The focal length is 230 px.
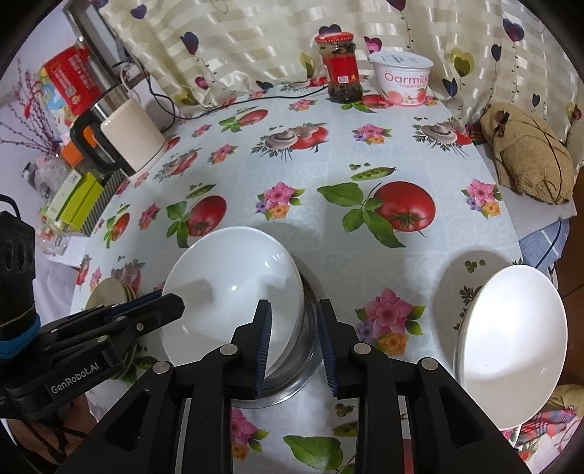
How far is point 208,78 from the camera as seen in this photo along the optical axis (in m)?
0.406

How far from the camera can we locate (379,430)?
41mm

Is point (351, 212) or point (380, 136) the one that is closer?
point (351, 212)

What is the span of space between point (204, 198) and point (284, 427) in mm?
299

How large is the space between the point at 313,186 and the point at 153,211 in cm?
28.0

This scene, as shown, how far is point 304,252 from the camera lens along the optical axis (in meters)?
0.216

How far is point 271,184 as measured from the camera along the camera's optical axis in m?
0.276

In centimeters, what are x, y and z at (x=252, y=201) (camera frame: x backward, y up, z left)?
(-27.0, 5.7, 4.8)

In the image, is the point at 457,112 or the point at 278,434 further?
the point at 457,112

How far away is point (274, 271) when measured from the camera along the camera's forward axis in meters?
0.153

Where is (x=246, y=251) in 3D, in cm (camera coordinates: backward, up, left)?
(-15.8, -0.2, 3.2)

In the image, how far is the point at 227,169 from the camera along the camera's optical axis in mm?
322

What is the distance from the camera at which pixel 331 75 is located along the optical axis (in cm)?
29.5

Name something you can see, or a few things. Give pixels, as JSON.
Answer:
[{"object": "metal bowl", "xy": [310, 350]}, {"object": "steel bowl", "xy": [306, 367]}]

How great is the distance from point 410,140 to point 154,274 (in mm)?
396

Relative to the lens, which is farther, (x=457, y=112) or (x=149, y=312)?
(x=457, y=112)

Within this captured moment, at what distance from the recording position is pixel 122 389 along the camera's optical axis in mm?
191

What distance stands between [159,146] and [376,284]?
1.811 ft
